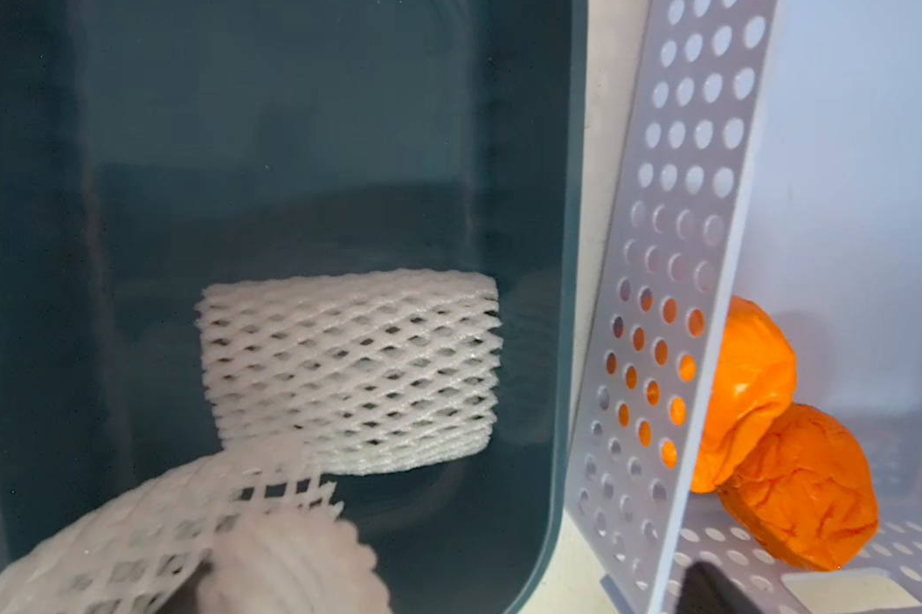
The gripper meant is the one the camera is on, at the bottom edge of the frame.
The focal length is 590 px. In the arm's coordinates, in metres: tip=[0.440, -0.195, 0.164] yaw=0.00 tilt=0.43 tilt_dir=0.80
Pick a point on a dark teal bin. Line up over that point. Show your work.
Dark teal bin: pixel (530, 117)
Where the gripper would land: (355, 379)
Gap right in the picture ≈ 0.060 m
Gap up in the picture ≈ 0.080 m
Picture right, in the arm's axes = (cos(yaw), sin(yaw)) = (cos(0.00), sin(0.00)) = (1.000, 0.000)
Picture up, in the arm's axes = (-sin(yaw), cos(yaw)) = (0.000, 1.000)
Move = gap right × picture right + gap up × picture up = 0.060 × (1.000, 0.000) + 0.080 × (0.000, 1.000) = (0.060, 0.080) m
New position = tip + move = (0.440, -0.195) + (0.060, 0.080) = (0.500, -0.115) m
Length of the move = √(0.060² + 0.080²) = 0.100 m
Lined up before moving (within 0.02 m)? 0.100 ≥ 0.02, so no
